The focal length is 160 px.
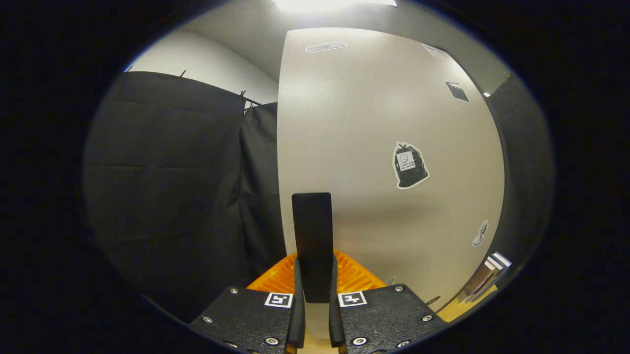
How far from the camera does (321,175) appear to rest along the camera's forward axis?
0.564 feet

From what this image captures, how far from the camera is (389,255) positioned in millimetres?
153

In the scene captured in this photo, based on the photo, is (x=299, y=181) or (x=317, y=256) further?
(x=299, y=181)

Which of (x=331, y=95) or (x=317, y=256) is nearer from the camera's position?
(x=317, y=256)

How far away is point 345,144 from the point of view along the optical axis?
16.8 cm

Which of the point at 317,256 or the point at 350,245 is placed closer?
the point at 317,256

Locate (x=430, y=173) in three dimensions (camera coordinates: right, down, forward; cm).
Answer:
(13.1, -0.9, 14.5)

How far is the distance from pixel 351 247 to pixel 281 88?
0.261 metres

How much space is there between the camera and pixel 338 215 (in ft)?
0.550

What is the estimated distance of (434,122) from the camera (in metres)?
0.146

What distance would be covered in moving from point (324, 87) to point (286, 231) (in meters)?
0.216

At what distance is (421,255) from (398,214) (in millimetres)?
77

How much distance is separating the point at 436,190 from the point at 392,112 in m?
0.117

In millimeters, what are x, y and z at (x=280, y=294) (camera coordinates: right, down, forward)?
(-20, 74, 66)

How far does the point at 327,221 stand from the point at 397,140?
12.5cm

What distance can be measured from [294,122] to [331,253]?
0.172 m

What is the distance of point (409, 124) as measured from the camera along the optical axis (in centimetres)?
15.3

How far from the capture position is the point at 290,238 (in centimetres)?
17.5

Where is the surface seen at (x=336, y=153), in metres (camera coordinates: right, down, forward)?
(0.022, -0.034, 0.170)

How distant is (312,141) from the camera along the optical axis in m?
0.176

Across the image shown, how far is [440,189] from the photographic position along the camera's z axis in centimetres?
14.2
